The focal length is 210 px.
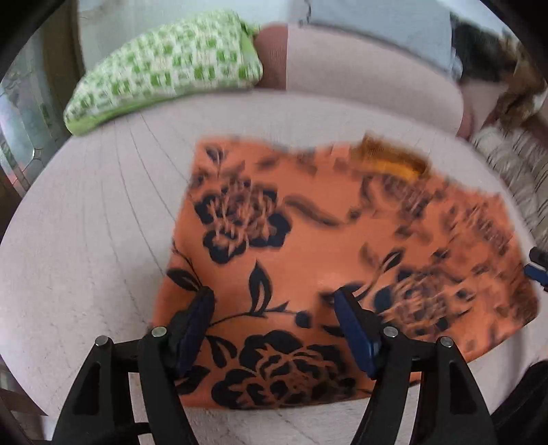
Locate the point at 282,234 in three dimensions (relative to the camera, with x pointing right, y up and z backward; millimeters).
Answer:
(6, 0, -140)

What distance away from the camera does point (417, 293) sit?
0.408 feet

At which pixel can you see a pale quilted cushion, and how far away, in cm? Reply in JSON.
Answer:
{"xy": [103, 212], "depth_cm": 17.2}

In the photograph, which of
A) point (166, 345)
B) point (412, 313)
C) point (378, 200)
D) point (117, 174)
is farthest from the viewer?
point (117, 174)

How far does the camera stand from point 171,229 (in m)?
0.162

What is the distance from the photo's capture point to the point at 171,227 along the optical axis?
0.537 feet

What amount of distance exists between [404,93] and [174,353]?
2.295 feet

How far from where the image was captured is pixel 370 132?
1.048 ft

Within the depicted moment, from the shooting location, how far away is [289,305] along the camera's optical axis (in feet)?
0.392

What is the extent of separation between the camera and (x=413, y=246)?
0.144 meters

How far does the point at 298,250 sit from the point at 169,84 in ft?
1.423

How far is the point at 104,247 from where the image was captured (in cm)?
14.6

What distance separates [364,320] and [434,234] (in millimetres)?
139

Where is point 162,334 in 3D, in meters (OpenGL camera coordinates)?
(-0.044, -0.040, -0.069)

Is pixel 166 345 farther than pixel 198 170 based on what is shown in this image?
No

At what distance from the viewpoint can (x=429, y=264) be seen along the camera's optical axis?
5.27 inches

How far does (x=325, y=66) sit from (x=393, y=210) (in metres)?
0.474

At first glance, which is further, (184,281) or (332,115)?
(332,115)
